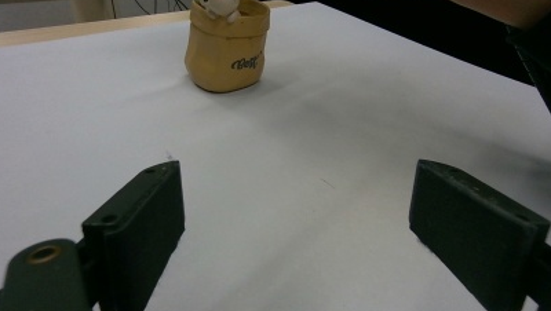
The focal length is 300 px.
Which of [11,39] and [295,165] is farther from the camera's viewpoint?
[11,39]

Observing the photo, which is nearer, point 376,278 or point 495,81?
point 376,278

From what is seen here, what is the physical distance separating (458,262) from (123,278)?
0.085 meters

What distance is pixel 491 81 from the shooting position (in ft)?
1.490

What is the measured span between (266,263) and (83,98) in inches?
8.85

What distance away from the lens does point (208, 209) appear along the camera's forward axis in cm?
19.8

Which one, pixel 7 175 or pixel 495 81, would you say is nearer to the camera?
pixel 7 175

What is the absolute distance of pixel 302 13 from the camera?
57.5 centimetres

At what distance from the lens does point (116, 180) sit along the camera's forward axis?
0.204 meters

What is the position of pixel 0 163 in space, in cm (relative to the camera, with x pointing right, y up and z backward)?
(-18.7, -0.5, -19.9)

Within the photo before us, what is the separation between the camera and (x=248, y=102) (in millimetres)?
305

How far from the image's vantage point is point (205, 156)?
23.6cm

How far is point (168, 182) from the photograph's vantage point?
8.6 cm

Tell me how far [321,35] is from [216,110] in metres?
0.294

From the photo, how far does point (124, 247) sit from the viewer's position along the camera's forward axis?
0.206ft

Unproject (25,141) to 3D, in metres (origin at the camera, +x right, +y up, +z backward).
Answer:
(-0.186, 0.011, -0.218)

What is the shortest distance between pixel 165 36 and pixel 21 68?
16.8 centimetres

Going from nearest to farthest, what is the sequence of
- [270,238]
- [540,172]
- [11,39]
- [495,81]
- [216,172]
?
[270,238] < [216,172] < [540,172] < [11,39] < [495,81]

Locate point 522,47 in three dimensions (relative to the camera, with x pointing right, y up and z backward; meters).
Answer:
(0.207, 0.091, -0.250)

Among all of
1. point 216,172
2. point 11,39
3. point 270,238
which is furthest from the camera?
point 11,39

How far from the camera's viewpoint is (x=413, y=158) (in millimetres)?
277

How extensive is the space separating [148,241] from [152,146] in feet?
0.583

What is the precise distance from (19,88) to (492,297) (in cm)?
35.3
